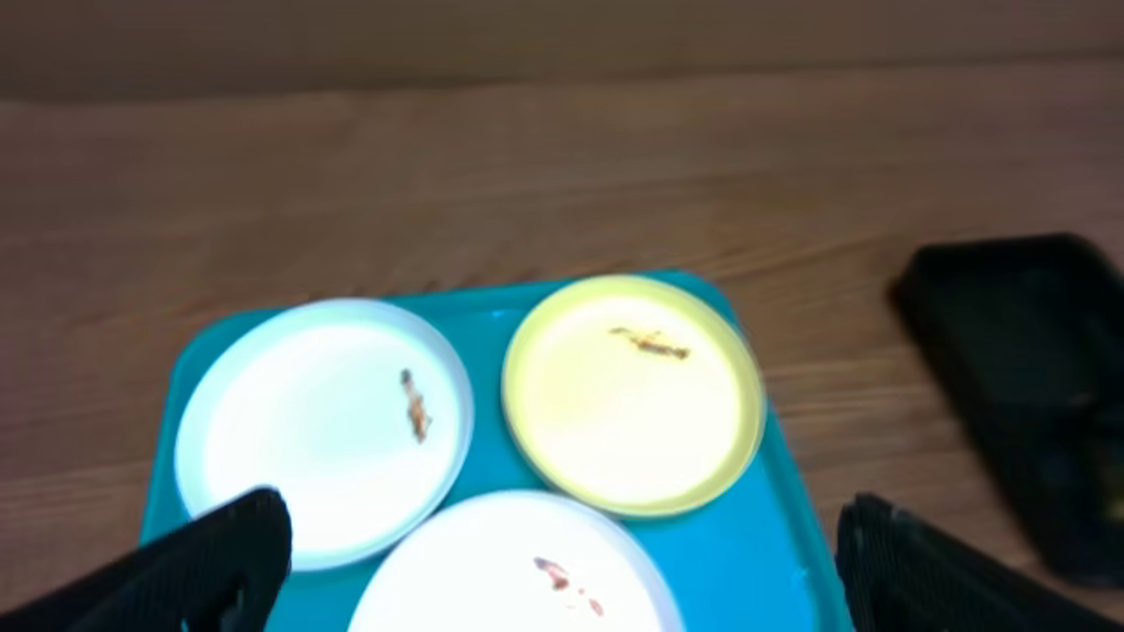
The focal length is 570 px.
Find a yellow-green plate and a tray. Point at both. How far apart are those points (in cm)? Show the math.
Yellow-green plate: at (634, 395), depth ≈ 42.6 cm
Tray: at (784, 525), depth ≈ 38.5 cm
Offset across the image ≈ 12.7 cm
Depth offset = 42.6 - 38.5 = 4.1 cm
Straight-line distance = √(offset across the image² + depth offset²) = √(12.7² + 4.1²) = 13.3 cm
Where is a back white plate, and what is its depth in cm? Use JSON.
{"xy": [325, 430], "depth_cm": 38.9}
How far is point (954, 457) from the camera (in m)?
0.424
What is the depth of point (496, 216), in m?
0.507
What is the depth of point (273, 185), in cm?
50.3
